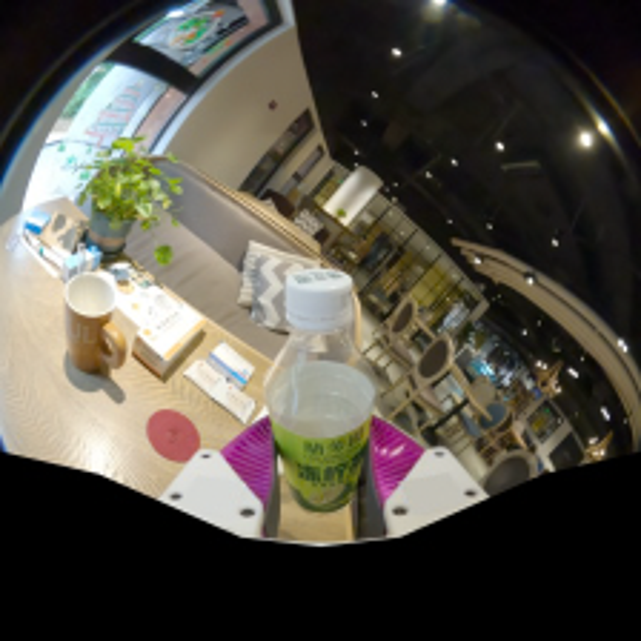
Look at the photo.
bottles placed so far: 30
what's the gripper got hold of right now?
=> a clear plastic bottle with a green label and white cap
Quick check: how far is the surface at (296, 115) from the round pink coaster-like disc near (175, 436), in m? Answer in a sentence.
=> The estimated distance from the round pink coaster-like disc near (175, 436) to the surface at (296, 115) is 3.73 meters.
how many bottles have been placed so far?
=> 30 bottles
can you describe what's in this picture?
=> a fisheye view from a gripper shows a wooden table with a mug, a plant, a red disc and some boxes, with a bottle up close and a dim café-like space with chairs behind.
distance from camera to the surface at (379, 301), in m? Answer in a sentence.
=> The surface at (379, 301) appears at a camera distance of 6.08 meters.
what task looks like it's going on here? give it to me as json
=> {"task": "moving a bottle at a table, possibly to place it on the red disc"}
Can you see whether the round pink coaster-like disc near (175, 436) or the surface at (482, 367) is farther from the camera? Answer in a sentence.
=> Of the round pink coaster-like disc near (175, 436) and the surface at (482, 367), the one sitting further away is the surface at (482, 367).
